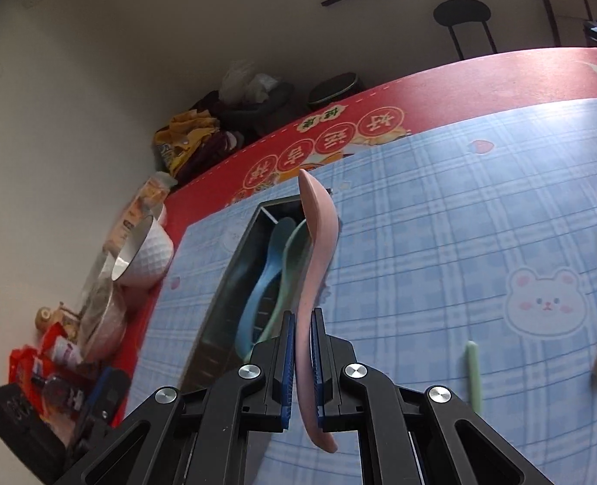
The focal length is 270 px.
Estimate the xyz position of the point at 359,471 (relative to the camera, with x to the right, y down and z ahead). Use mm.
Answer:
(39, 145, 121)

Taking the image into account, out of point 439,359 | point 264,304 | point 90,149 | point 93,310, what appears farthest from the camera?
point 90,149

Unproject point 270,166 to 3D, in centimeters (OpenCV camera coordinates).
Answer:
(-4.7, -13.0, 44.1)

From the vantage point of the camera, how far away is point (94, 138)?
2.260ft

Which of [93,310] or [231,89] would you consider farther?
[231,89]

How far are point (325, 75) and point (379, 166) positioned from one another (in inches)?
38.35

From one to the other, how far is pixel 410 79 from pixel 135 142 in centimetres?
94.9

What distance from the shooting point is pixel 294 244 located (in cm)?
24.2

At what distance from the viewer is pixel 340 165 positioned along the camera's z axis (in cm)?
32.3

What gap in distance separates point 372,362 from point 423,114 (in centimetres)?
30.4

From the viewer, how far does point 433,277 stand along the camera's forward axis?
17.6 cm

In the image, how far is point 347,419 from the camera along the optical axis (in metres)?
0.061

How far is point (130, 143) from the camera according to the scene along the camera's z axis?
2.695 feet

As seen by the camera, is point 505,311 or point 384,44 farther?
point 384,44

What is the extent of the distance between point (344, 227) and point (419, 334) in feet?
0.429

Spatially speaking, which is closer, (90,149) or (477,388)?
(477,388)

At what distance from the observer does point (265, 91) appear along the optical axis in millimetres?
902

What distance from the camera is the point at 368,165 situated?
294 mm

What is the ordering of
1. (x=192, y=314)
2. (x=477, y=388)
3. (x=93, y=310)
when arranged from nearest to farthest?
(x=477, y=388)
(x=192, y=314)
(x=93, y=310)

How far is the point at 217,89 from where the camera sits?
3.638ft

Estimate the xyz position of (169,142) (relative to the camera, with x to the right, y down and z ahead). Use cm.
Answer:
(-49.9, -39.4, 90.4)

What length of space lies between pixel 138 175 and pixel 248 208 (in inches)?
27.97

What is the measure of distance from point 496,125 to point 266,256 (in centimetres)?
30.2
